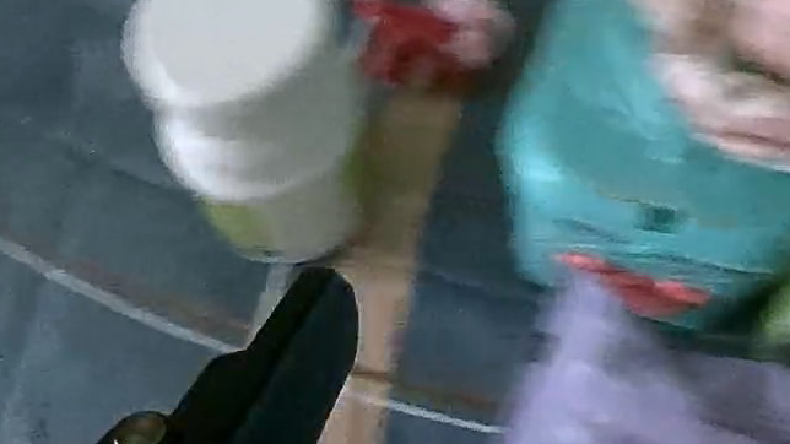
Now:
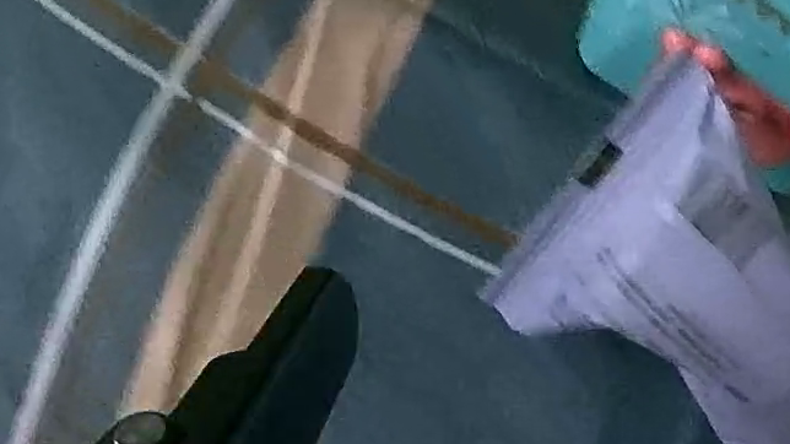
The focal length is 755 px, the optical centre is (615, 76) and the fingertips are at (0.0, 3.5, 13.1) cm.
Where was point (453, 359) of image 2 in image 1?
out of view
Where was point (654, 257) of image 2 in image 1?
[581, 396]
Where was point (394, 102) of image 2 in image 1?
[407, 336]
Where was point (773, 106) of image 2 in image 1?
[639, 281]
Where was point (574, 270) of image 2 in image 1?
[543, 418]
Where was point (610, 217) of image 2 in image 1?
[550, 378]
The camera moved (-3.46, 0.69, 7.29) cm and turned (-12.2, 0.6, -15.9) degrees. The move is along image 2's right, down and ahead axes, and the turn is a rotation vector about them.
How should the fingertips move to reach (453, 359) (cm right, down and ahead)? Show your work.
Match in image 1: out of view, so can't triangulate
Depth ≈ 14.8 cm
Right of the camera ≈ -3.4 cm
Down from the camera ≈ 5.9 cm
From the fingertips = (right, down, depth) - fingertips = (-3.4, 5.9, 14.8) - (0.0, 3.5, 13.1) = (-3.4, 2.4, 1.7) cm
Between the fingers? no
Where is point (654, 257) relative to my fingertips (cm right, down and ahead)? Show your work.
Match in image 1: (581, 396)
Lens distortion: too large to triangulate
Depth ≈ 12.9 cm
Right of the camera = (x - centre x) · depth / focal length = (654 - 615) · 12.9 / 755 = 0.7 cm
Down from the camera = (y - centre y) · depth / focal length = (257 - 76) · 12.9 / 755 = 3.1 cm
From the fingertips = (right, down, depth) - fingertips = (0.7, 3.1, 12.9) - (0.0, 3.5, 13.1) = (0.7, -0.4, -0.2) cm
Between the fingers? yes
